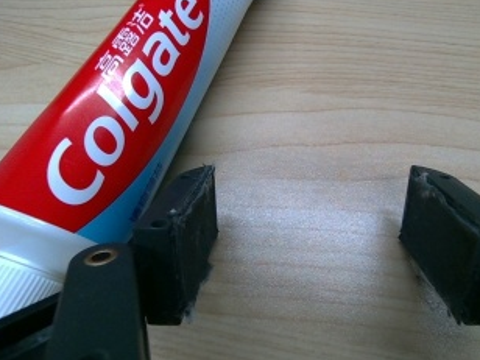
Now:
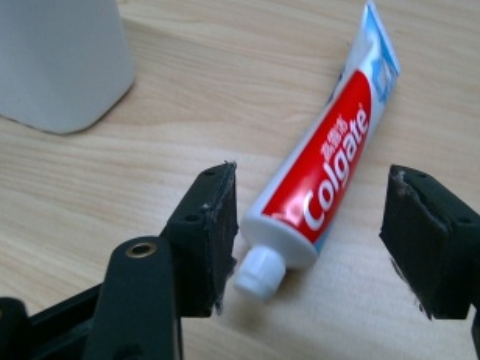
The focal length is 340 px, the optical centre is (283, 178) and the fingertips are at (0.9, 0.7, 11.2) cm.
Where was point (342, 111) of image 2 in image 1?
[146, 1]
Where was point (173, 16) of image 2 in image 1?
out of view
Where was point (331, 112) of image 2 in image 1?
[131, 10]
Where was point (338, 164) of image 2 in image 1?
[133, 83]
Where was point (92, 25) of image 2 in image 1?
out of view
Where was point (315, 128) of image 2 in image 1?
[106, 36]
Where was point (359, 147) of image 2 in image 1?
[185, 51]
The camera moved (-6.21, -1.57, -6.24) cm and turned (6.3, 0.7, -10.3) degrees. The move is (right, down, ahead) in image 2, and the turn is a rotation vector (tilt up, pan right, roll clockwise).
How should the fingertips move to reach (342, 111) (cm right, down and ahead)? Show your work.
Match in image 1: (146, 1)
Lens distortion: small
With the camera's turn undone = (146, 1) rotated by (-6.3, -0.7, 10.3) degrees = (178, 25)
Parallax in x = 178 − 342 = -164 px
Pixels from centre = 178 − 283 = -105 px
Depth = (focal length × move right − pixels from centre × move ahead) ÷ parallax = (340 × (-6.21) − (-105) × (-6.24)) ÷ (-164) = (-2111.4 − 655.2) ÷ (-164) = -2766.6 ÷ (-164) = 16.9 cm
Right of the camera = (x − centre x) × depth ÷ focal length = (342 − 283) × 16.9 ÷ 340 = 2.9 cm
Down from the camera = (y − centre y) × depth ÷ focal length = (111 − 178) × 16.9 ÷ 340 = -3.3 cm
Offset = (right, down, depth) − fingertips = (2.9, -3.3, 16.9) − (0.9, 0.7, 11.2) = (2.0, -4.0, 5.7) cm
Between the fingers? no
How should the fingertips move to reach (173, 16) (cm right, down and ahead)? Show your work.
Match in image 1: out of view, so can't triangulate
Depth ≈ 27.2 cm
Right of the camera = (x − centre x) × depth ÷ focal length = (173 − 283) × 27.2 ÷ 340 = -8.8 cm
Down from the camera = (y − centre y) × depth ÷ focal length = (16 − 178) × 27.2 ÷ 340 = -13.0 cm
Offset = (right, down, depth) − fingertips = (-8.8, -13.0, 27.2) − (0.9, 0.7, 11.2) = (-9.7, -13.7, 16.0) cm
Between the fingers? no
